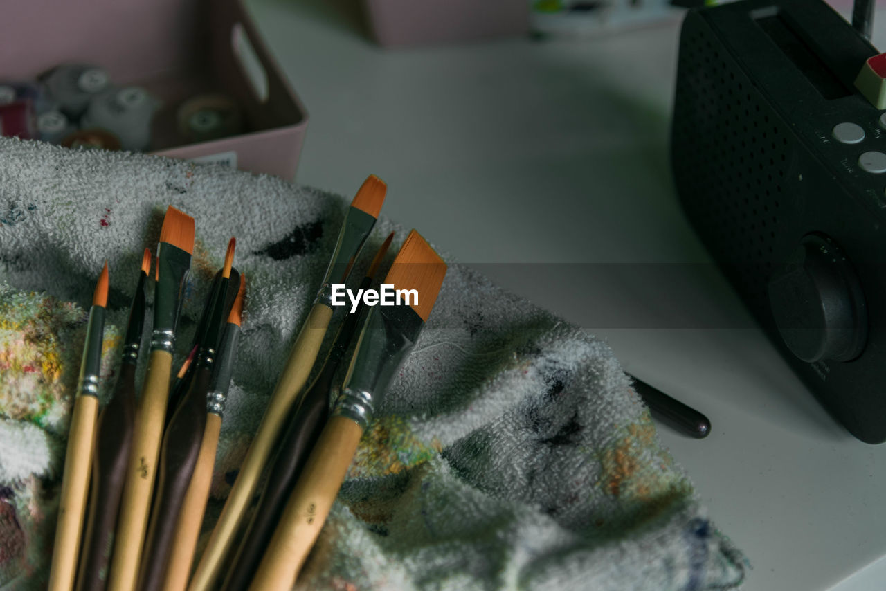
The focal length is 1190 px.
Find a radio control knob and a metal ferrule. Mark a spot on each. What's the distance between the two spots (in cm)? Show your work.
Radio control knob: pixel (819, 303), depth ≈ 35.0 cm
Metal ferrule: pixel (376, 360), depth ≈ 34.0 cm
Offset across the image ≈ 13.1 cm
Depth offset = 35.0 - 34.0 = 1.0 cm
Total distance = √(offset across the image² + depth offset²) = √(13.1² + 1.0²) = 13.1 cm
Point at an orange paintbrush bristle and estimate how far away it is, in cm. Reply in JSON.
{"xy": [418, 273], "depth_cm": 35.5}
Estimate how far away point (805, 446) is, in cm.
38.3
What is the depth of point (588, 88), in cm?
51.9
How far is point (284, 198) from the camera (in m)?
0.390
